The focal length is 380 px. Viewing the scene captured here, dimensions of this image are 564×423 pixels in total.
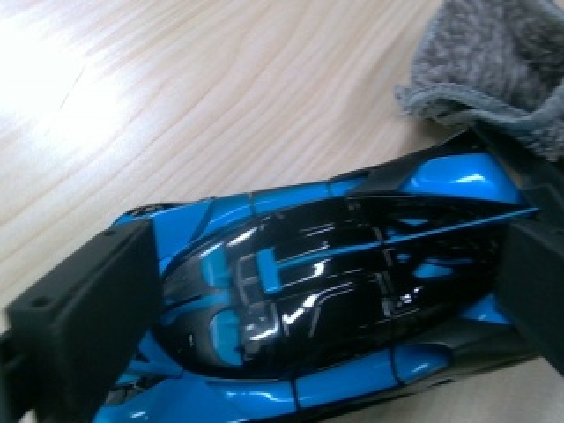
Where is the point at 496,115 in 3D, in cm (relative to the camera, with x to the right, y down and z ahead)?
(7.1, -3.2, 12.4)

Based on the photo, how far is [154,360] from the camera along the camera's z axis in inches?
3.44

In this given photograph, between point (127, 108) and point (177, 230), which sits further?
point (127, 108)

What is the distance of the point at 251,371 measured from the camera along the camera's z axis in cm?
9.0

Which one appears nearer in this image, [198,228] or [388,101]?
[198,228]

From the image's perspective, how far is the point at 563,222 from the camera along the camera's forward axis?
102 millimetres

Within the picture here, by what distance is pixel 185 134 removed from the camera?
0.162 m

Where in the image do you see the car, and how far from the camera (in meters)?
[349,275], 0.093 meters

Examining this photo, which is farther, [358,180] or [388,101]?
[388,101]

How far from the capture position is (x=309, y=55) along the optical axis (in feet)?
0.621

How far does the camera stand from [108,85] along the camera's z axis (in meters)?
0.178

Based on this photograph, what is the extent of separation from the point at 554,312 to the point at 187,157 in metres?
0.130

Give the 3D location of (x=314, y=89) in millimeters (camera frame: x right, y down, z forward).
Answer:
(15, -57, 176)

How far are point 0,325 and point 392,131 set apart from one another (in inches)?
6.20

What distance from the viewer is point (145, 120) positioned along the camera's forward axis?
0.545 feet

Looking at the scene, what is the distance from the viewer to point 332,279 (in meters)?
0.093

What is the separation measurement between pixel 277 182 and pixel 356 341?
0.074 m

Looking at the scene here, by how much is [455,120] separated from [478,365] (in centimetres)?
8.7
